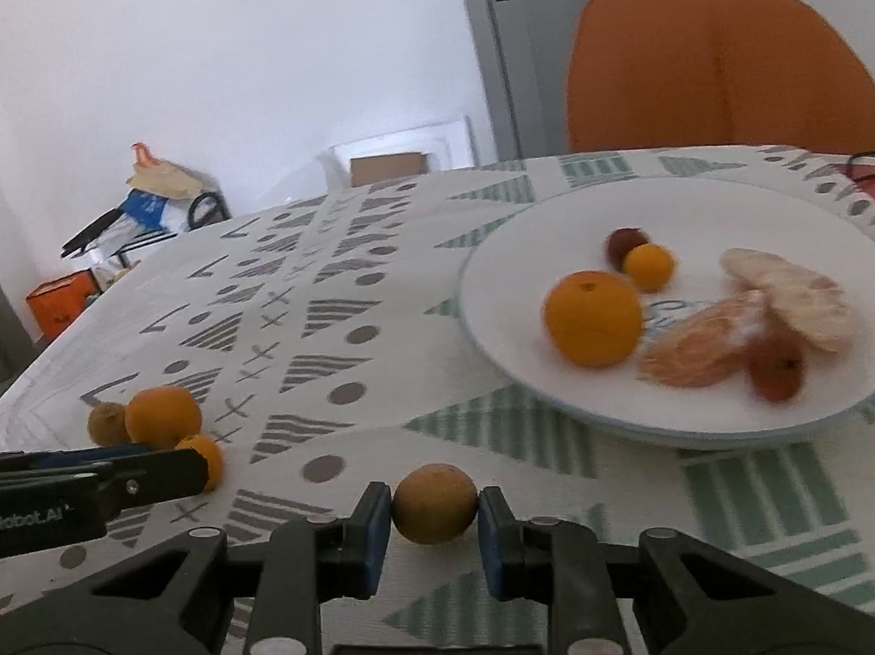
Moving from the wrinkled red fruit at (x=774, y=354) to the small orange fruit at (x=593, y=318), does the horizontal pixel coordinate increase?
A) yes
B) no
B) no
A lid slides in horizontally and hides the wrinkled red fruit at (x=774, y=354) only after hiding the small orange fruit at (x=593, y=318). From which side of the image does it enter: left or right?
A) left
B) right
A) left
